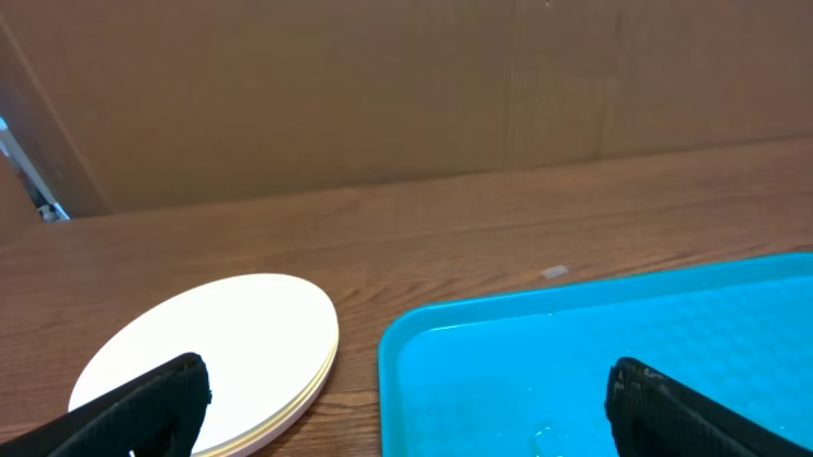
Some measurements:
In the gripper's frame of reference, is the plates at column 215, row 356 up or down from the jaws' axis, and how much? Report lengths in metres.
down 0.166 m
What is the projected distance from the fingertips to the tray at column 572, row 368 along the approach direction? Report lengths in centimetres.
14.9 cm
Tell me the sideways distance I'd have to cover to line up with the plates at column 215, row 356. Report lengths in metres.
left 0.157 m
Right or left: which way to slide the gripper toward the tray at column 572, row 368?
right
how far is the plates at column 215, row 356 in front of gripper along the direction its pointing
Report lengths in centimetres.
18.3 cm
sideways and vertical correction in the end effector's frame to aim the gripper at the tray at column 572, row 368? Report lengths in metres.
right 0.117 m, then down 0.146 m
